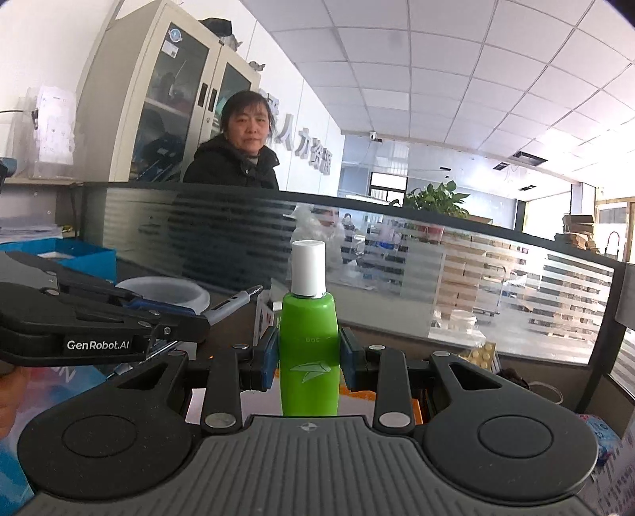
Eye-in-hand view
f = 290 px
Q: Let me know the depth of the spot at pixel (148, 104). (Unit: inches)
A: Looks like 32.4 inches.
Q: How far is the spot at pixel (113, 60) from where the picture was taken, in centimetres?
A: I'd say 72.5 centimetres.
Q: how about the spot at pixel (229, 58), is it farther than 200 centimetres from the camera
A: No.
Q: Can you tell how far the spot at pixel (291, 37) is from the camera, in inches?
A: Its depth is about 81.8 inches.
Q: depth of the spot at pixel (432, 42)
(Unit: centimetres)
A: About 172.9 centimetres from the camera.
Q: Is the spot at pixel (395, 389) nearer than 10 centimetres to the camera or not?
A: Yes.
